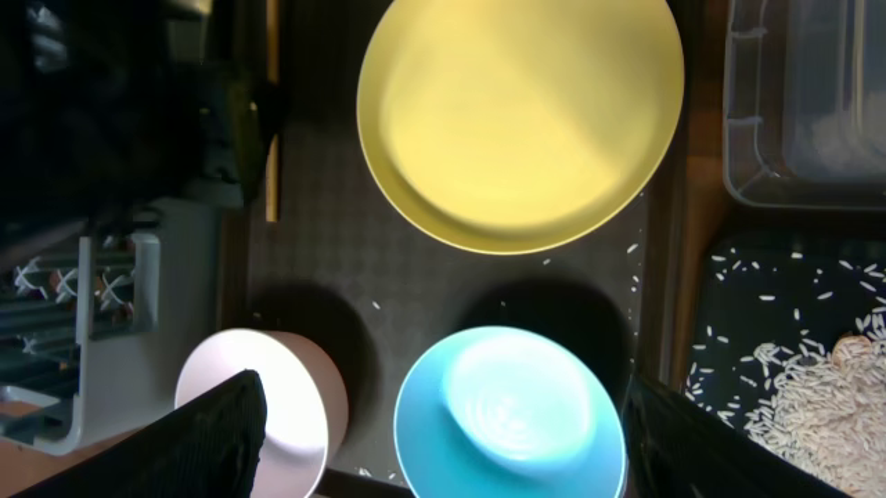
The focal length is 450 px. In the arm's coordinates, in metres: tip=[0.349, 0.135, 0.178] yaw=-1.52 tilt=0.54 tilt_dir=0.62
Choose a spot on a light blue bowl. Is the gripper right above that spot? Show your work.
Light blue bowl: pixel (508, 426)
Spot straight below the gripper: (536, 311)
Error right in the picture ≈ -0.017 m
Error up in the picture ≈ -0.071 m
Picture right, in the arm's axes = (cos(yaw), sin(yaw)) = (cos(-1.52), sin(-1.52)) = (0.051, -0.999)
Picture up, in the arm's axes = (-sin(yaw), cos(yaw)) = (0.999, 0.051)
Move = error right × picture right + error up × picture up = -0.017 × (0.051, -0.999) + (-0.071) × (0.999, 0.051) = (-0.072, 0.013) m
Goal = tip + move = (0.349, 0.135) + (-0.072, 0.013) = (0.277, 0.148) m
Length of the move = √((-0.072)² + 0.013²) = 0.073 m
Lined up (within 0.02 m)? 0.073 ≥ 0.02, so no
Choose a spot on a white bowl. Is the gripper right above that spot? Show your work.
White bowl: pixel (312, 381)
Spot straight below the gripper: (536, 311)
Error right in the picture ≈ -0.125 m
Error up in the picture ≈ -0.041 m
Picture right, in the arm's axes = (cos(yaw), sin(yaw)) = (cos(-1.52), sin(-1.52)) = (0.051, -0.999)
Picture up, in the arm's axes = (-sin(yaw), cos(yaw)) = (0.999, 0.051)
Move = error right × picture right + error up × picture up = -0.125 × (0.051, -0.999) + (-0.041) × (0.999, 0.051) = (-0.047, 0.123) m
Goal = tip + move = (0.349, 0.135) + (-0.047, 0.123) = (0.302, 0.258) m
Length of the move = √((-0.047)² + 0.123²) = 0.132 m
Lined up (within 0.02 m)? 0.132 ≥ 0.02, so no
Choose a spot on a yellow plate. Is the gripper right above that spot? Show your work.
Yellow plate: pixel (521, 90)
Spot straight below the gripper: (536, 311)
Error right in the picture ≈ -0.008 m
Error up in the picture ≈ 0.134 m
Picture right, in the arm's axes = (cos(yaw), sin(yaw)) = (cos(-1.52), sin(-1.52)) = (0.051, -0.999)
Picture up, in the arm's axes = (-sin(yaw), cos(yaw)) = (0.999, 0.051)
Move = error right × picture right + error up × picture up = -0.008 × (0.051, -0.999) + 0.134 × (0.999, 0.051) = (0.133, 0.015) m
Goal = tip + move = (0.349, 0.135) + (0.133, 0.015) = (0.482, 0.150) m
Length of the move = √(0.133² + 0.015²) = 0.134 m
Lined up (within 0.02 m)? 0.134 ≥ 0.02, so no
